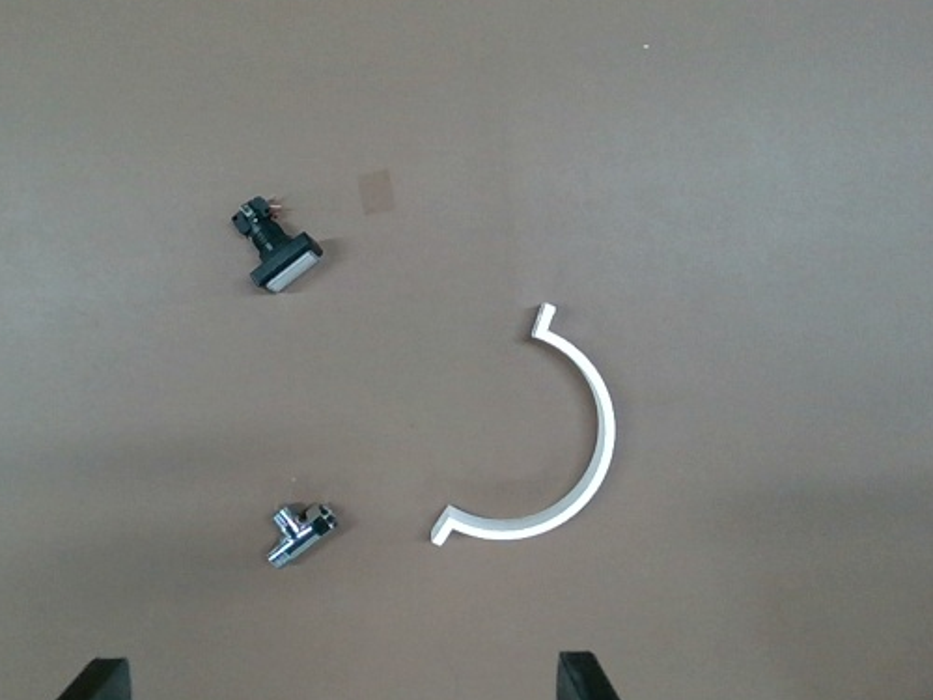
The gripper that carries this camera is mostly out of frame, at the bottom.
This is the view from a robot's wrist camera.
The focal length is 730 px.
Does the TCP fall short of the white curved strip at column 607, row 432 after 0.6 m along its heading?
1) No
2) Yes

1

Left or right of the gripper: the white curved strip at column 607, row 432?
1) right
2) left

1

